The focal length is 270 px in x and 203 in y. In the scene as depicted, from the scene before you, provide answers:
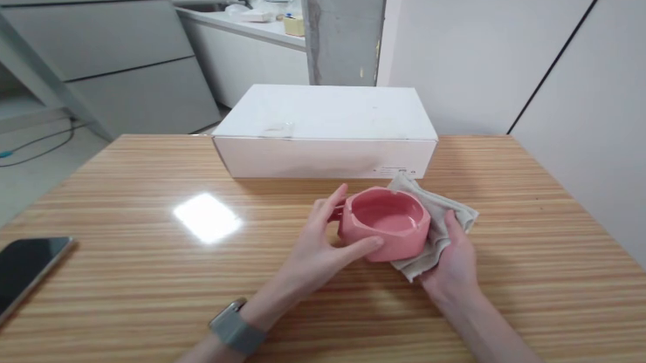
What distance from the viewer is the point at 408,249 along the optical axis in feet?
1.068

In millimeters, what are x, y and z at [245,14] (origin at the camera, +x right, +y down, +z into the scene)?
(-338, -924, 1023)

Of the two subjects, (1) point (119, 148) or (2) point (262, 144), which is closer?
(2) point (262, 144)

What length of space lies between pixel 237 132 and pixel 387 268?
32.7cm

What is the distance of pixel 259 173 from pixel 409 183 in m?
0.264

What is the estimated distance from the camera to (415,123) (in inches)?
16.72

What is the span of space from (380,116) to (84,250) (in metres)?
0.489

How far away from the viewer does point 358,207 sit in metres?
0.394

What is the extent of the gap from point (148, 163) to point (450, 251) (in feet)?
1.798

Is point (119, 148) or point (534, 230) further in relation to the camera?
point (119, 148)

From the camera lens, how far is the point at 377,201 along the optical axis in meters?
0.387

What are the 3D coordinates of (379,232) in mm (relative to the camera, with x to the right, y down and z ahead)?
(63, 70, 313)

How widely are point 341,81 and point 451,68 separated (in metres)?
0.333

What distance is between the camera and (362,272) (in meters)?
0.393

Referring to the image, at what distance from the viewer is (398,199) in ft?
1.244

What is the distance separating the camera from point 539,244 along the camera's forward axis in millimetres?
380

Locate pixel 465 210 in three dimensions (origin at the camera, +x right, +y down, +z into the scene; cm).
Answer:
(17.8, 4.8, 33.9)

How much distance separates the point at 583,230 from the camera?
0.391 metres

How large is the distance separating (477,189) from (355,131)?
262 mm

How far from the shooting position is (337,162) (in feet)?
1.510
